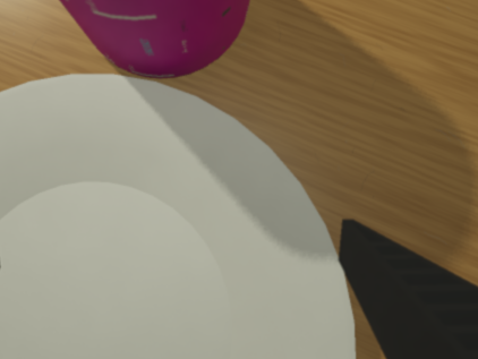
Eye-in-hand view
Measured against the claw, the plate at (117,240) lies left.
The vertical component of point (79,60)'s offset from the gripper axis, in the wrist image, is 3cm up.
Measured at the fingertips, my distance to point (238,202) is 6cm.
The approach depth from the fingertips to the plate at (117,240) is about 6cm.
Measured left/right from the fingertips, point (79,60) sits 4cm to the left.
